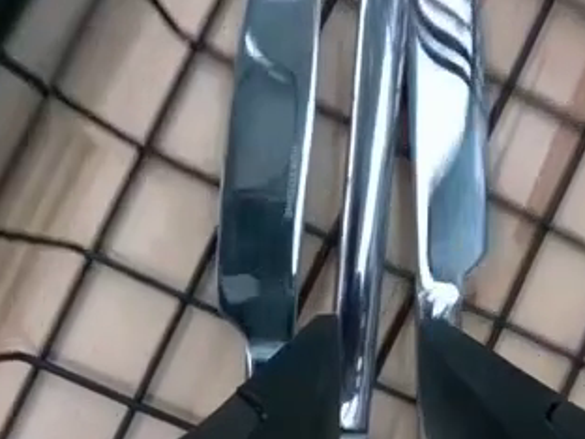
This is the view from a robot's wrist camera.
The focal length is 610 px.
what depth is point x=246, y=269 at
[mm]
~139 millimetres

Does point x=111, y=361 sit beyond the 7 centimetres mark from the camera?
yes

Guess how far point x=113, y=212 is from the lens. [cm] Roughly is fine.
~15 centimetres

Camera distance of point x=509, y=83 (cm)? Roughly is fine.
~16 centimetres

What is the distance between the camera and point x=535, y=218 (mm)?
~154 millimetres

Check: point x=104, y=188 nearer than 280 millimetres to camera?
yes

